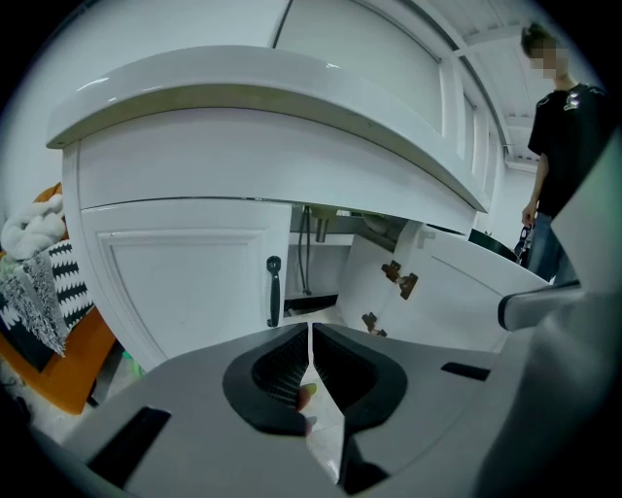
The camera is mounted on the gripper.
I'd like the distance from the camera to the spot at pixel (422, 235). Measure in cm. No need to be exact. 26 cm
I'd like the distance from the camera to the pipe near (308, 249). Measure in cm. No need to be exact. 64 cm
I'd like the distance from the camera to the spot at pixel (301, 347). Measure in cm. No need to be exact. 9 cm
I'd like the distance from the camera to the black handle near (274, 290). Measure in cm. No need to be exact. 18 cm
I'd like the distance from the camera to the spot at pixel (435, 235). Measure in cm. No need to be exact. 23 cm
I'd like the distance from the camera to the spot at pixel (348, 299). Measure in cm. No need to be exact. 54 cm
